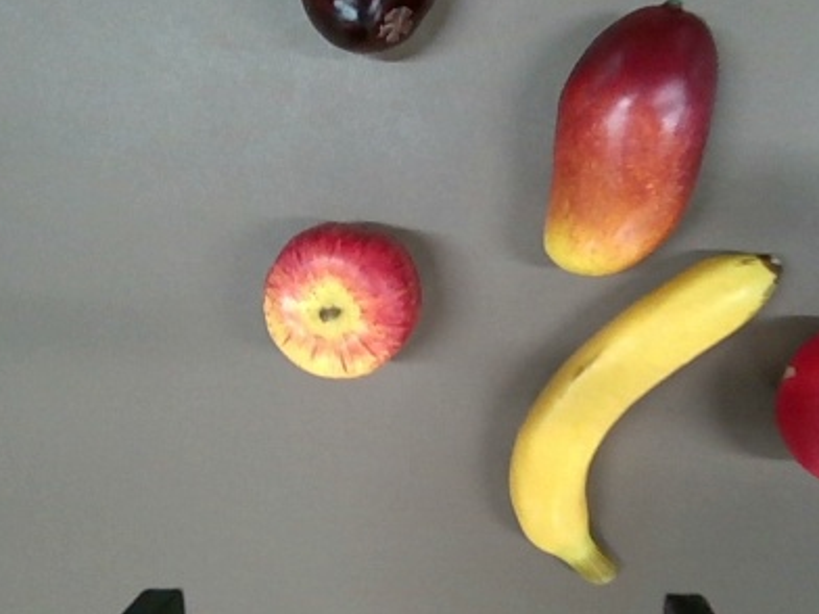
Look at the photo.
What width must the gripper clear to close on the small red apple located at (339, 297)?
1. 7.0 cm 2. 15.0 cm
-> 1. 7.0 cm
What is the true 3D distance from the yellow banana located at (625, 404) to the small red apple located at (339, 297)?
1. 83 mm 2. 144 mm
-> 2. 144 mm
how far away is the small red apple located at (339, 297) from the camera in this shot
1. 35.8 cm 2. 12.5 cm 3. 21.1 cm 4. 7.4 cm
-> 1. 35.8 cm
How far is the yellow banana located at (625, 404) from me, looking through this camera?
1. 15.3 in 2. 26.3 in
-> 1. 15.3 in
